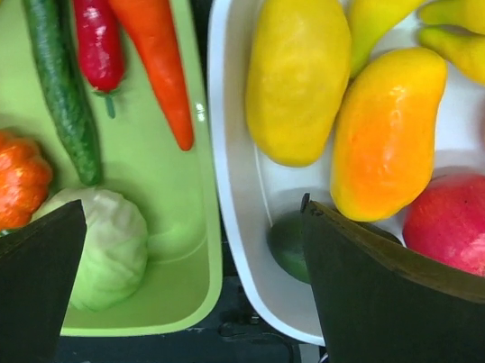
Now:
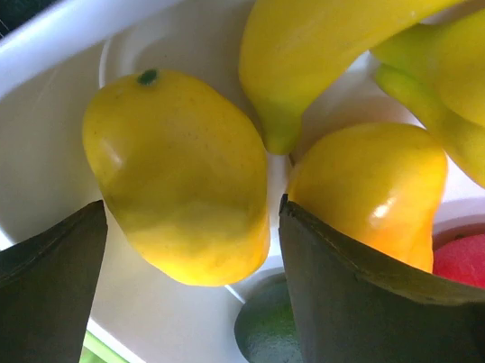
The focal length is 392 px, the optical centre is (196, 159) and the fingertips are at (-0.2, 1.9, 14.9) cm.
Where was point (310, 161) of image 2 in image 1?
[361, 76]
